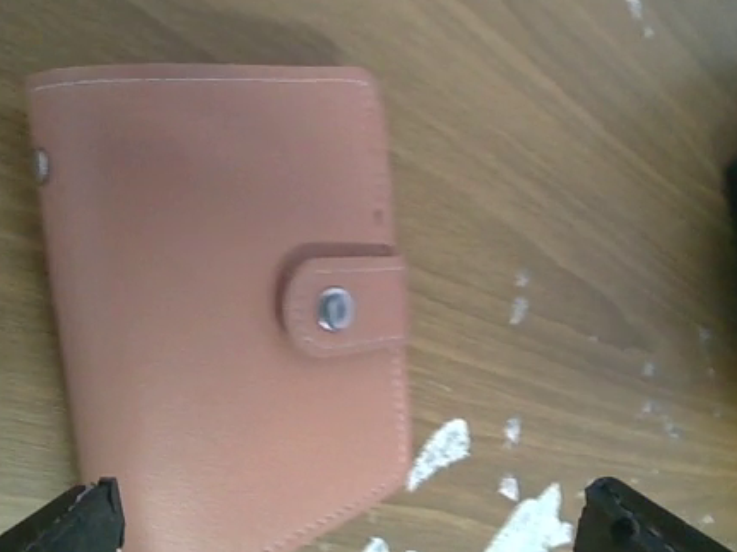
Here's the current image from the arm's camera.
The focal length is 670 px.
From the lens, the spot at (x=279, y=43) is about 160 millimeters away.
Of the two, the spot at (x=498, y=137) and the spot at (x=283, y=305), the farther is the spot at (x=498, y=137).
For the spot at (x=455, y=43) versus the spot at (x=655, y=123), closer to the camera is the spot at (x=455, y=43).
